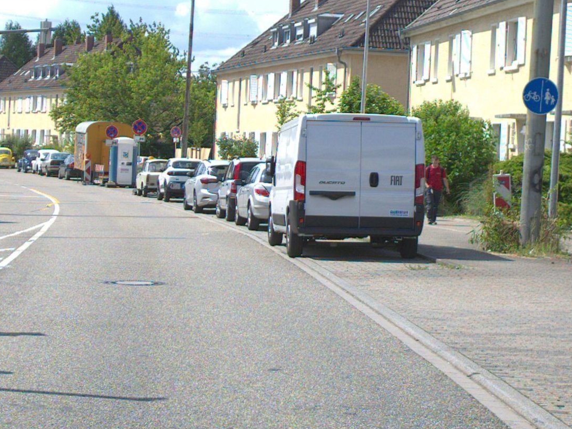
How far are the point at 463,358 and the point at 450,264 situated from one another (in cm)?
1248

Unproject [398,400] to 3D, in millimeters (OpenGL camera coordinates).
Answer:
(717, -1180, -11559)

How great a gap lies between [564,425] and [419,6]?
68.1 metres

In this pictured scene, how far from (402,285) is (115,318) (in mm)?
6029

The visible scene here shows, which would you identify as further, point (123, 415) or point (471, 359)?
point (471, 359)

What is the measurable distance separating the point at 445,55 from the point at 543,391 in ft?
168

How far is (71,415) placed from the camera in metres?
10.6

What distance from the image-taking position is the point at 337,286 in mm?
21885

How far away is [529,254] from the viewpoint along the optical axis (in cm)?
2874

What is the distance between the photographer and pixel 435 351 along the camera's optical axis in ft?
48.5

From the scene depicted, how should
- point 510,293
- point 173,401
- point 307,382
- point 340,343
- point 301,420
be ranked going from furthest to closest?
point 510,293, point 340,343, point 307,382, point 173,401, point 301,420

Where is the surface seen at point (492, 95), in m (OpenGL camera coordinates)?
(6.38, 3.67, -55.96)

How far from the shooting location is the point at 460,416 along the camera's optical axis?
10.9 meters

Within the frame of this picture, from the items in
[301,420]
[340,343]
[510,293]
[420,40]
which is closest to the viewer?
[301,420]

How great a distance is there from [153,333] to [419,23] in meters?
62.6

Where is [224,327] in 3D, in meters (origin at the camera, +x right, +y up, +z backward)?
(-0.55, -1.01, -16.33)

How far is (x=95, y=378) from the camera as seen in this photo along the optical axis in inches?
490

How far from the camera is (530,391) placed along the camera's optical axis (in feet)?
39.8

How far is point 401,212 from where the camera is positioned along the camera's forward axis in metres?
27.6

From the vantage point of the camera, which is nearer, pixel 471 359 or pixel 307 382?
pixel 307 382

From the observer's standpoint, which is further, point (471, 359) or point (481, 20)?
point (481, 20)

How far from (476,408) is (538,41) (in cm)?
4025

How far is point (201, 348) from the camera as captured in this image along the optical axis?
48.2 feet
